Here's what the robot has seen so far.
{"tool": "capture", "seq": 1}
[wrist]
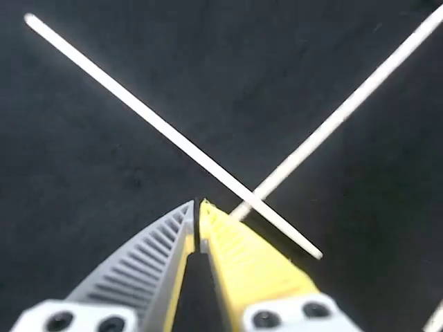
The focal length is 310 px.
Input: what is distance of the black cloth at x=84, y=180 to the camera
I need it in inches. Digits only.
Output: 6.7
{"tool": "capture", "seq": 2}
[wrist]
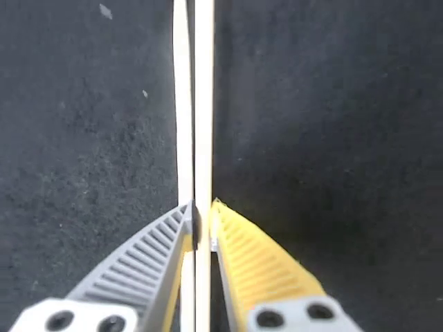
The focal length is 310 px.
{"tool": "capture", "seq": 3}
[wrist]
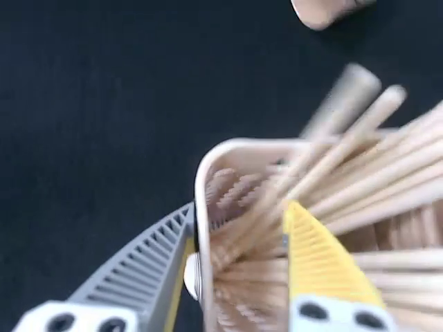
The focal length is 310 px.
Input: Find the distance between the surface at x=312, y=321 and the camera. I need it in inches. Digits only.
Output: 2.8
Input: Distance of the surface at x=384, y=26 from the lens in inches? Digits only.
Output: 13.4
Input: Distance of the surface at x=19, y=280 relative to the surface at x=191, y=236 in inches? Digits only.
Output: 8.0
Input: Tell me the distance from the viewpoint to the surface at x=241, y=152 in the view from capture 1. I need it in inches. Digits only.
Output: 6.7
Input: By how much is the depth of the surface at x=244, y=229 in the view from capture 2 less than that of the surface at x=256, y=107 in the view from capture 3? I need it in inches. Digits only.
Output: 7.8
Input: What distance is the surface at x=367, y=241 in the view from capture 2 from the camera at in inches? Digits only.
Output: 4.8
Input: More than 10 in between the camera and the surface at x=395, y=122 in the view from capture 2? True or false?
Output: false
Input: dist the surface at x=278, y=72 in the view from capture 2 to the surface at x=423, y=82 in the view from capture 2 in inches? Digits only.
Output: 1.9
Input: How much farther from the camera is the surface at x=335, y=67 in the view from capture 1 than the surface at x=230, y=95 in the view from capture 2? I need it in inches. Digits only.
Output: 2.4
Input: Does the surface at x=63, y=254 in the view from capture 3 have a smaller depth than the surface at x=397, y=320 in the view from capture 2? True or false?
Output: false
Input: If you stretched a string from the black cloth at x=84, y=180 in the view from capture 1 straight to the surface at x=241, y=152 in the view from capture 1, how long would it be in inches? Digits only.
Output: 3.4
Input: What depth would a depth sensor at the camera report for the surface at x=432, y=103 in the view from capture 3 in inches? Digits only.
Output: 12.6
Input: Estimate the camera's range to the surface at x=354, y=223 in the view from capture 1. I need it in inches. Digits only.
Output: 6.9
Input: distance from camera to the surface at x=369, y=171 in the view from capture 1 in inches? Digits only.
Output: 6.9
